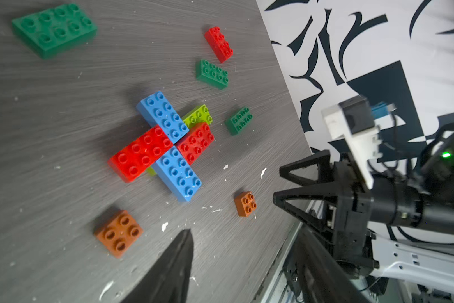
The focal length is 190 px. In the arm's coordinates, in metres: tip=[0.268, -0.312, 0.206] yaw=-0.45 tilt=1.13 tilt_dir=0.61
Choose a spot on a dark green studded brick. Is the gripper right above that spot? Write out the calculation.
Dark green studded brick: at (57, 29)
Where the gripper would land: (129, 234)
Error right in the image ≈ -0.115 m
Error up in the image ≈ 0.183 m
Image right, in the arm's axes = (cos(yaw), sin(yaw)) = (cos(-0.45), sin(-0.45)) = (0.900, -0.435)
Image up, in the arm's axes = (-sin(yaw), cos(yaw)) = (0.435, 0.900)
Move = error right * image right + error up * image up = -0.115 * (0.900, -0.435) + 0.183 * (0.435, 0.900) = (-0.024, 0.215) m
Target = tip + move = (0.268, -0.312) + (-0.024, 0.215) = (0.244, -0.097) m
Distance to move = sqrt((-0.024)^2 + 0.215^2) = 0.216 m
Lined up (within 0.02 m)? 0.216 >= 0.02, so no
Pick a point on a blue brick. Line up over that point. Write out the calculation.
Blue brick: at (171, 166)
Where the gripper would land: (129, 234)
Error right in the image ≈ 0.028 m
Error up in the image ≈ 0.071 m
Image right, in the arm's axes = (cos(yaw), sin(yaw)) = (cos(-0.45), sin(-0.45)) = (0.900, -0.435)
Image up, in the arm's axes = (-sin(yaw), cos(yaw)) = (0.435, 0.900)
Move = error right * image right + error up * image up = 0.028 * (0.900, -0.435) + 0.071 * (0.435, 0.900) = (0.056, 0.052) m
Target = tip + move = (0.268, -0.312) + (0.056, 0.052) = (0.324, -0.260) m
Distance to move = sqrt(0.056^2 + 0.052^2) = 0.076 m
Lined up to begin with (within 0.02 m)? 0.076 >= 0.02, so no
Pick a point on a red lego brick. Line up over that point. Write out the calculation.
Red lego brick: at (136, 157)
Where the gripper would land: (129, 234)
Error right in the image ≈ -0.015 m (measured parallel to the ground, though from here the point appears right of the landing spot)
Error up in the image ≈ 0.073 m
Image right, in the arm's axes = (cos(yaw), sin(yaw)) = (cos(-0.45), sin(-0.45)) = (0.900, -0.435)
Image up, in the arm's axes = (-sin(yaw), cos(yaw)) = (0.435, 0.900)
Move = error right * image right + error up * image up = -0.015 * (0.900, -0.435) + 0.073 * (0.435, 0.900) = (0.018, 0.072) m
Target = tip + move = (0.268, -0.312) + (0.018, 0.072) = (0.286, -0.240) m
Distance to move = sqrt(0.018^2 + 0.072^2) = 0.074 m
Lined up to begin with (within 0.02 m)? 0.074 >= 0.02, so no
